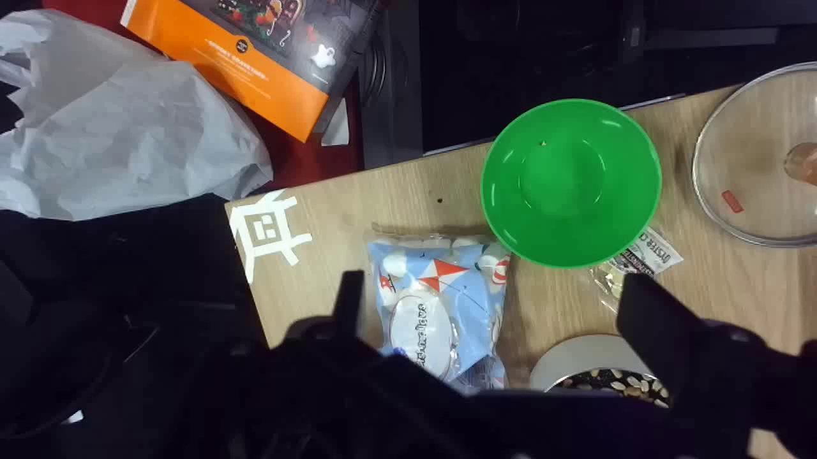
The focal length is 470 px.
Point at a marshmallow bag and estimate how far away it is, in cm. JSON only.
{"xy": [438, 273], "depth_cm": 48.5}
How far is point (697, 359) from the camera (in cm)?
10.0
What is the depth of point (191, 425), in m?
0.084
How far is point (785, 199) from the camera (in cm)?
44.6
